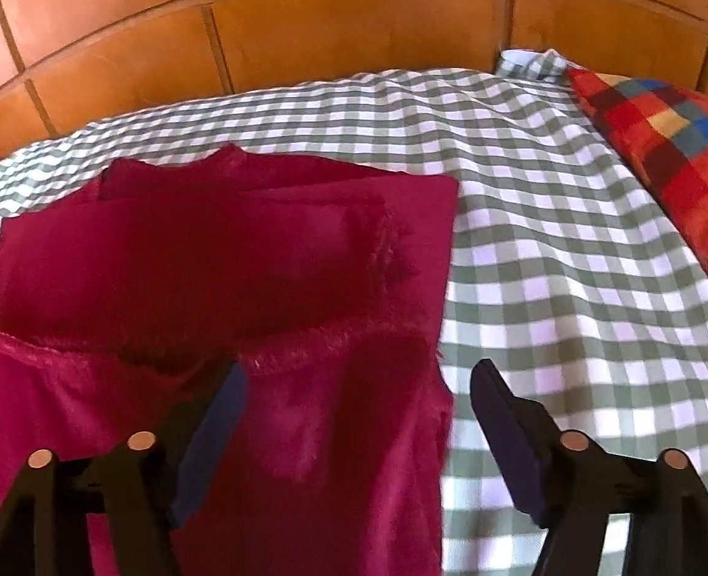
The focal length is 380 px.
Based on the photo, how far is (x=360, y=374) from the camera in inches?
5.23

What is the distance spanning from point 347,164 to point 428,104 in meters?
0.145

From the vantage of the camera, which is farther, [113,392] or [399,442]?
[113,392]

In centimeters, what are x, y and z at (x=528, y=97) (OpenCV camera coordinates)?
(17.7, -19.0, 32.4)

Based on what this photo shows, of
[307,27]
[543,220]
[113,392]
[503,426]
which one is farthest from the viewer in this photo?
[307,27]

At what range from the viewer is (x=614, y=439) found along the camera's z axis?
0.145 meters

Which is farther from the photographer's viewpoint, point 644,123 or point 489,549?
point 644,123

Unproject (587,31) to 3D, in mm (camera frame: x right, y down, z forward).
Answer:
(329, -353, 370)

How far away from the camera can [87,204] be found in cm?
24.3

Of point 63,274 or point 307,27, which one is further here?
point 307,27

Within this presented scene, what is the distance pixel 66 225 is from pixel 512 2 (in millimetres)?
552

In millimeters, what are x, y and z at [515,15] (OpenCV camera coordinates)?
(212, -354, 373)

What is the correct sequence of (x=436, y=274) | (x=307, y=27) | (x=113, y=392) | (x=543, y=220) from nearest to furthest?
(x=113, y=392) → (x=436, y=274) → (x=543, y=220) → (x=307, y=27)

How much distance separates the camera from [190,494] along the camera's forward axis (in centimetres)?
6.8

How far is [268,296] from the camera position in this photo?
0.608ft

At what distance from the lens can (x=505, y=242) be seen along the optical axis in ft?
0.763

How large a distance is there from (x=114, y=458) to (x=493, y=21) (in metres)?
0.553

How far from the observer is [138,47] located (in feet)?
1.349

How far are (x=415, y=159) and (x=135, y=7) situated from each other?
46.1 centimetres

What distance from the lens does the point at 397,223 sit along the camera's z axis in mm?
220

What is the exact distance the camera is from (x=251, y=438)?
130 millimetres

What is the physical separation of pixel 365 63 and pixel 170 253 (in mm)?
393

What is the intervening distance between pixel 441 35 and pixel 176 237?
421 millimetres
